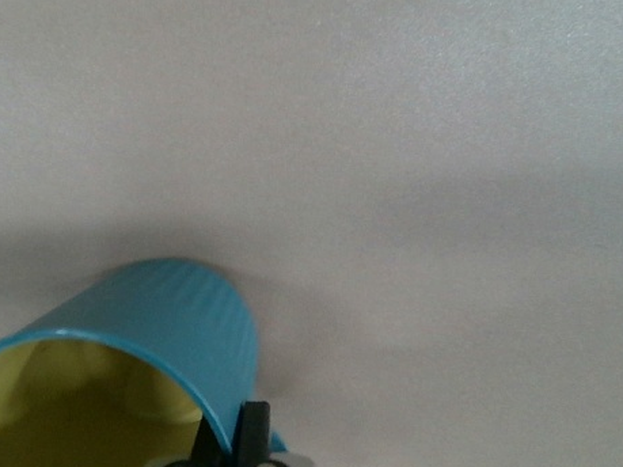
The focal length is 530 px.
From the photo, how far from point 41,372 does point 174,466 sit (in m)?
0.100

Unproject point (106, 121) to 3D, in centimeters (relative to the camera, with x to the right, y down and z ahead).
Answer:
(-8.3, -4.5, 20.8)

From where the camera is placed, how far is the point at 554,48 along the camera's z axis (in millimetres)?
212

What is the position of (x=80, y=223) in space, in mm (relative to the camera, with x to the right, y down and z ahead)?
(-97, -4, 214)

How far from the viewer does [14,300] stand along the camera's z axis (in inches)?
8.59

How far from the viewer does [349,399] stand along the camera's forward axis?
0.233 meters

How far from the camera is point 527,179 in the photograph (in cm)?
22.0

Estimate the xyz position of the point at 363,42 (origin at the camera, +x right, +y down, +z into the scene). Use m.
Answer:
(0.020, -0.075, 0.208)

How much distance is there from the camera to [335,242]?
0.725 ft

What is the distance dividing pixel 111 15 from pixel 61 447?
0.543ft

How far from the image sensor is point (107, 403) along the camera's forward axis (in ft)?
0.717

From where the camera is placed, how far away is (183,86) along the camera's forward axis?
0.207 meters

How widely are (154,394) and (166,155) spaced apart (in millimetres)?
104

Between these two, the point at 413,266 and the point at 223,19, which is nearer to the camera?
the point at 223,19

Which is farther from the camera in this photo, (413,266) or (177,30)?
(413,266)

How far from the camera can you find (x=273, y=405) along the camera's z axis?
232 mm

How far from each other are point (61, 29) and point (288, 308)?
0.479ft

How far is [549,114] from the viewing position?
0.216 metres

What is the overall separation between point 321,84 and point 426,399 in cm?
14.3

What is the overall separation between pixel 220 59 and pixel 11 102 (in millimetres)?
87
